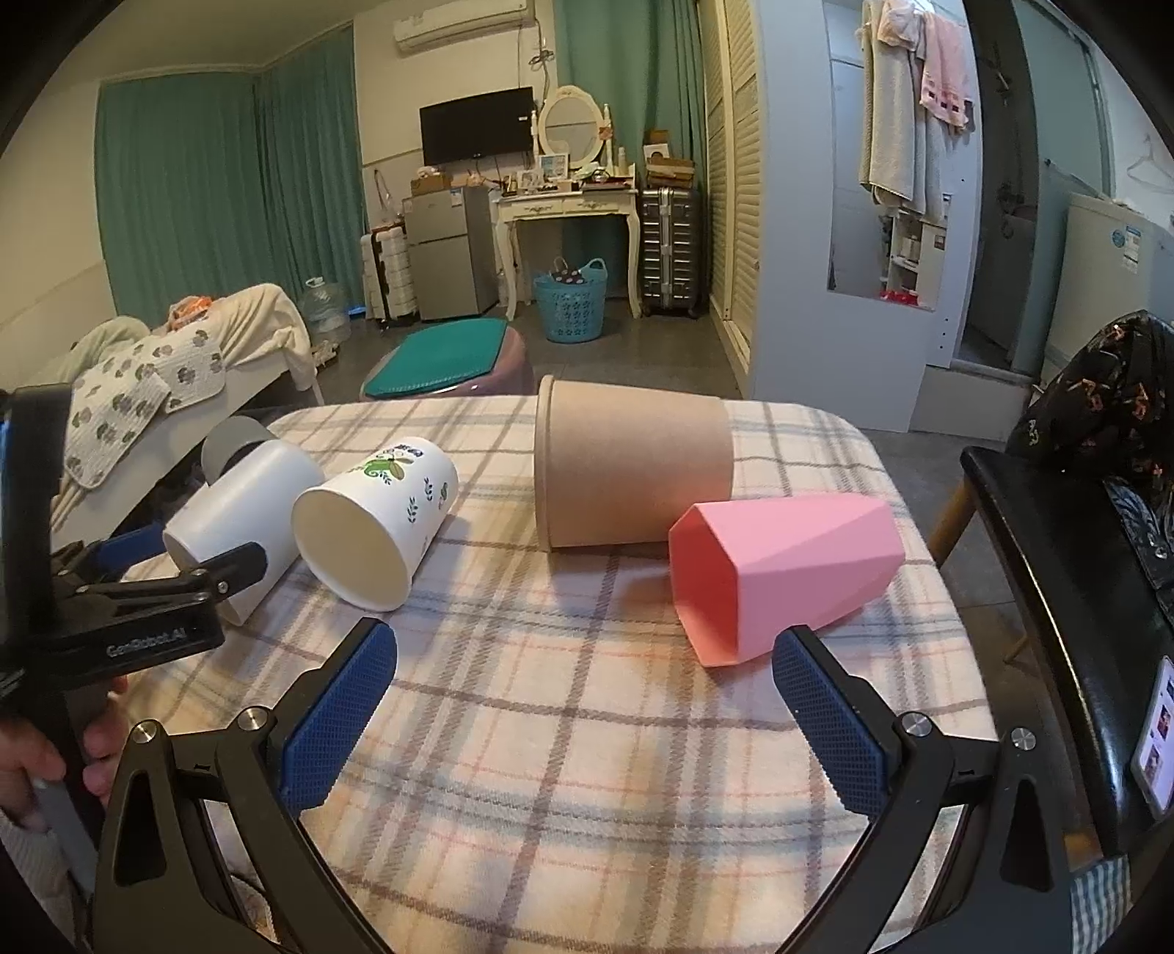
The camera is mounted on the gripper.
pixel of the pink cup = (786, 573)
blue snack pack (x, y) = No blue snack pack in this image
